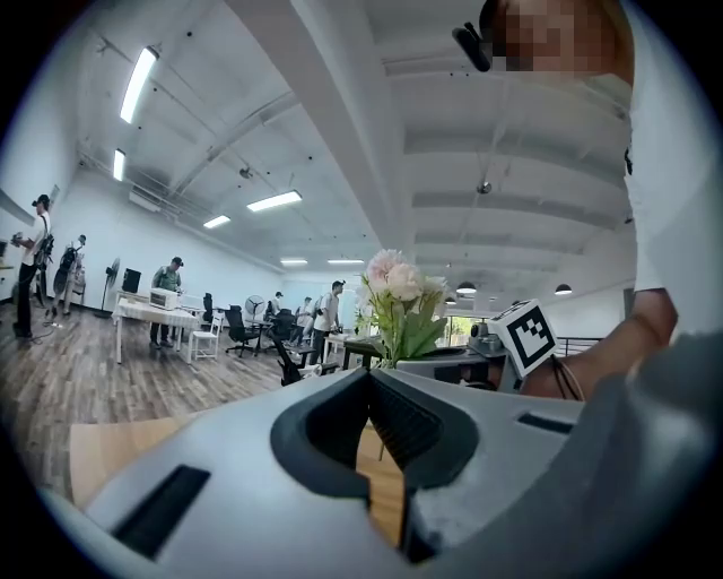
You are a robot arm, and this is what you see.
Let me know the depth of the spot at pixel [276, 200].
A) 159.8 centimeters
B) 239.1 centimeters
B
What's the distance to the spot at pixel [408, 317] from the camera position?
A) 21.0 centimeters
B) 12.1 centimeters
A
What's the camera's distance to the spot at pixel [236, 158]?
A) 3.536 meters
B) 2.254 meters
B
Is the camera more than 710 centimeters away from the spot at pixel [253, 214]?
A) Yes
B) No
B
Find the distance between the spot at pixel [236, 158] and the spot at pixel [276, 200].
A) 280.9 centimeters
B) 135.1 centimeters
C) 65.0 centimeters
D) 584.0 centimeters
B
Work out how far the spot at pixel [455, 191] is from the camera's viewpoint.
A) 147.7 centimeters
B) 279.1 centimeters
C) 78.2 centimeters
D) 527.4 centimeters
B
